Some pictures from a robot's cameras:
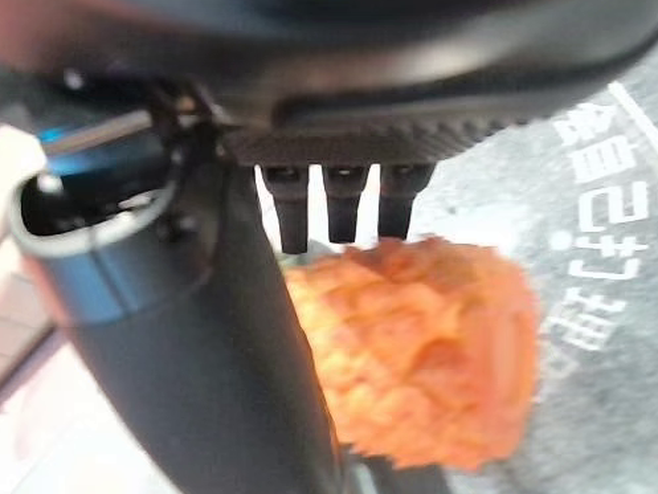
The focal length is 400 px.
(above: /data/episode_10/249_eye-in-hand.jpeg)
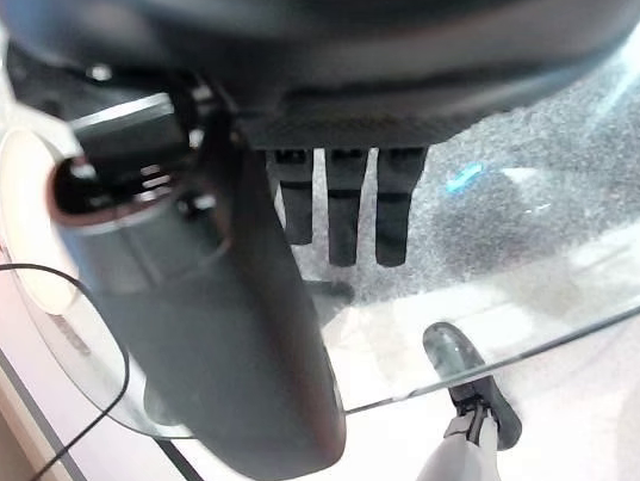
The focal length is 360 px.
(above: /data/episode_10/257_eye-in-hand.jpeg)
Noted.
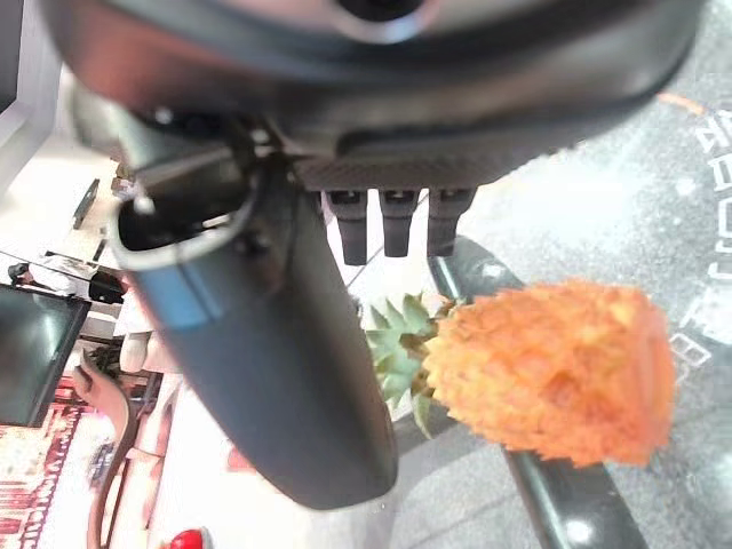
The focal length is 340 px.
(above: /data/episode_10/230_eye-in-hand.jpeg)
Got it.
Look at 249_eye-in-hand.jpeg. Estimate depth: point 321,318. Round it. 12 cm or so.
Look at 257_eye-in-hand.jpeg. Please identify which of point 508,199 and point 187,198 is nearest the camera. Point 187,198, by the look of it.
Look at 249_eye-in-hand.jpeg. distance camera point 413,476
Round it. The camera is 16 cm from point 413,476.
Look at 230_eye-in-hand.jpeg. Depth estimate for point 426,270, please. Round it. Its depth is about 33 cm.
